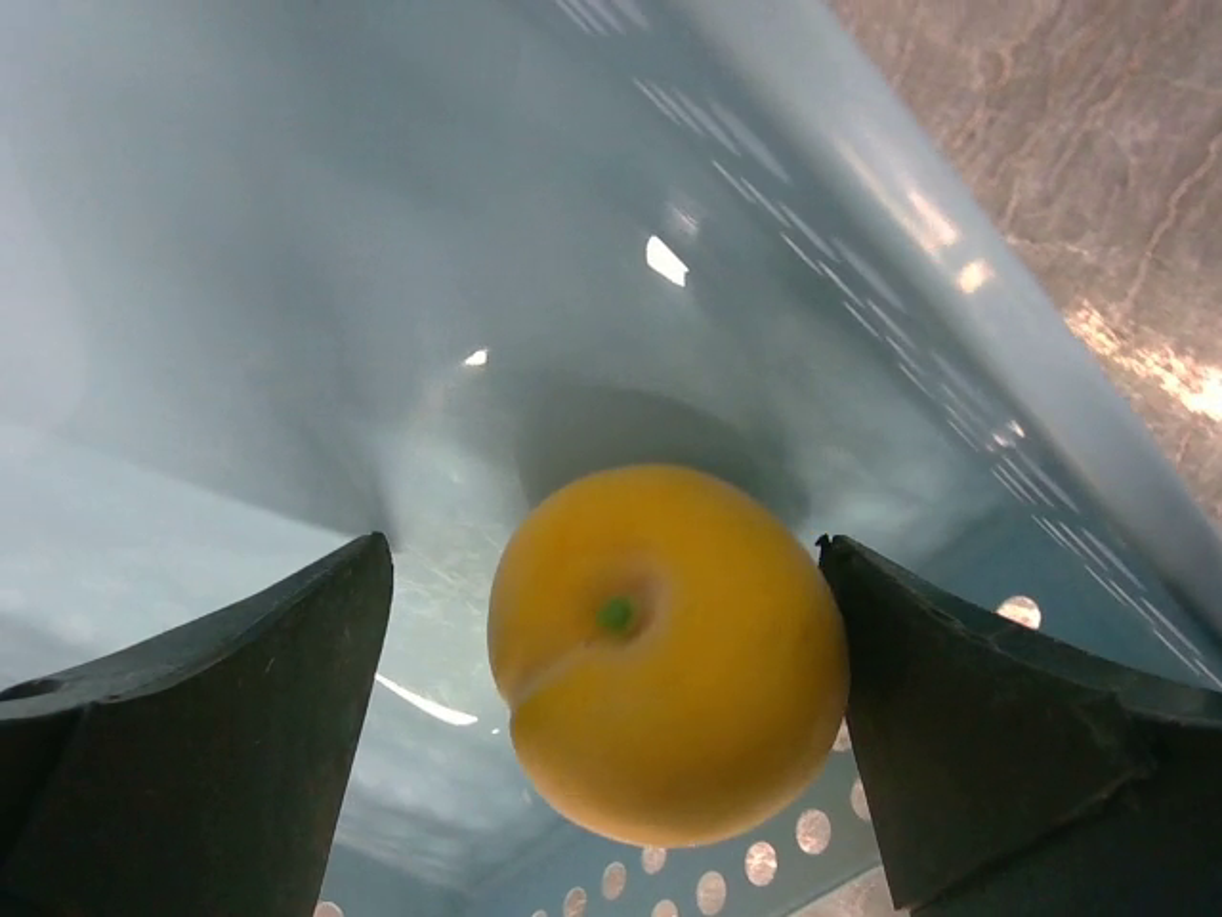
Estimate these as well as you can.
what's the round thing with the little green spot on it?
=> it looks like a yellow fruit such as a peach or plum, possibly a fake one.
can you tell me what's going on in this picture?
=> a round yellow fruit, maybe a toy one, sits between two dark gripper fingers. it's over or inside a shiny blue-grey container with round holes in one part. a brownish, veined surface shows outside the container.
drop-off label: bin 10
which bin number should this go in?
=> it should go in bin 10.
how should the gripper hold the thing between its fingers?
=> close evenly on both sides with a gentle squeeze, since it's round and could slip or get dented.
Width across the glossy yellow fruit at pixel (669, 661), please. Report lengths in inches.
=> 2.2 inches.
